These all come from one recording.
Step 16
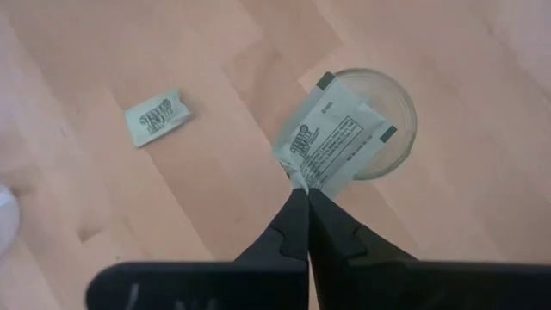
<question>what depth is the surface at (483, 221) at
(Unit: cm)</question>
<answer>20.7 cm</answer>
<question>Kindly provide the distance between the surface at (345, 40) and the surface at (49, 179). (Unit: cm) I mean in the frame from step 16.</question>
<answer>28.9 cm</answer>
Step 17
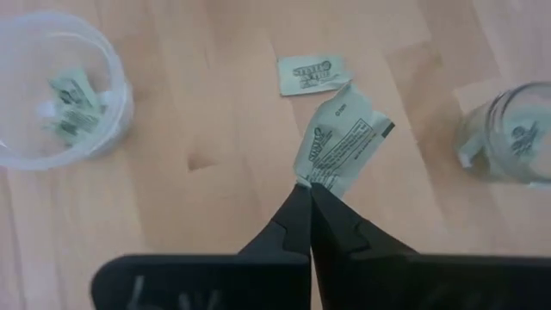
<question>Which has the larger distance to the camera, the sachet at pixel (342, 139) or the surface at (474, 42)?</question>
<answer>the surface at (474, 42)</answer>
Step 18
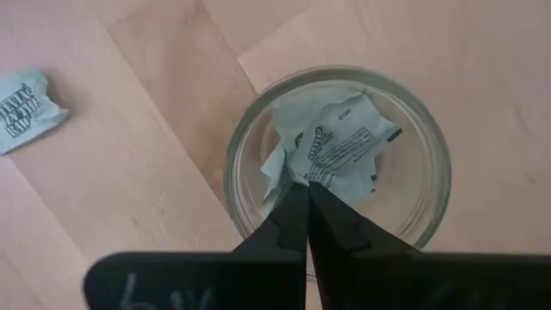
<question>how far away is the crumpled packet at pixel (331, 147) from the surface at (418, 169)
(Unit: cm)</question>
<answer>4.8 cm</answer>
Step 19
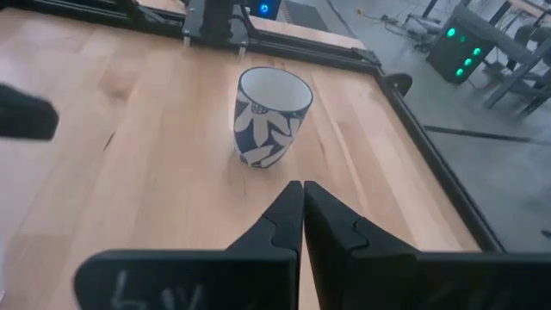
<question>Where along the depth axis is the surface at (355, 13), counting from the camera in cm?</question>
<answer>423.0 cm</answer>
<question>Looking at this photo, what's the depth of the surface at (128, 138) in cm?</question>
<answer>34.8 cm</answer>
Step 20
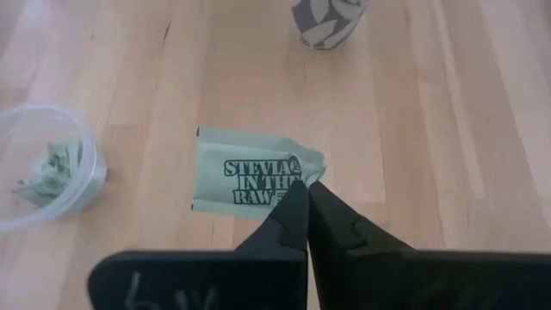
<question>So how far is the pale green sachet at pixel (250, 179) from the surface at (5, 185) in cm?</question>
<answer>28.7 cm</answer>
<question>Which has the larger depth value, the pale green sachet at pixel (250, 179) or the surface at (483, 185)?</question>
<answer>the surface at (483, 185)</answer>
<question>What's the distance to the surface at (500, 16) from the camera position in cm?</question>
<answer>33.5 cm</answer>
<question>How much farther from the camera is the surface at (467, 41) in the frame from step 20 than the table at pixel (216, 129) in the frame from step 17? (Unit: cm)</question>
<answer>9.1 cm</answer>
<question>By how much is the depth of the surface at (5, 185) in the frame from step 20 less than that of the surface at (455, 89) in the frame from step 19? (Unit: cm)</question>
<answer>291.3 cm</answer>
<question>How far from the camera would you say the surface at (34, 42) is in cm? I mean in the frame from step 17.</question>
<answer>19.7 cm</answer>
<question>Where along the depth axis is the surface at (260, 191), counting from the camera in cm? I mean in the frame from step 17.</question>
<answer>22.4 cm</answer>
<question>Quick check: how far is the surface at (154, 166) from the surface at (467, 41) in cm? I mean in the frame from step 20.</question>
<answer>37.6 cm</answer>
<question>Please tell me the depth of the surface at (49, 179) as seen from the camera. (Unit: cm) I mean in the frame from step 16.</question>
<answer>25.2 cm</answer>
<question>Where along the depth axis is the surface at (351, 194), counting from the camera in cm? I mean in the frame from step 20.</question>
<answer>26.0 cm</answer>
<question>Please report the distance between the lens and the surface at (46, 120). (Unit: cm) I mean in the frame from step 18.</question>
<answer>14.8 cm</answer>
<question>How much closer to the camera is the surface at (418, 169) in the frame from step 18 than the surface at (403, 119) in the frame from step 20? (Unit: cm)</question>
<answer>16.0 cm</answer>
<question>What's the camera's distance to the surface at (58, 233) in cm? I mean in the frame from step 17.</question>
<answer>21.5 cm</answer>
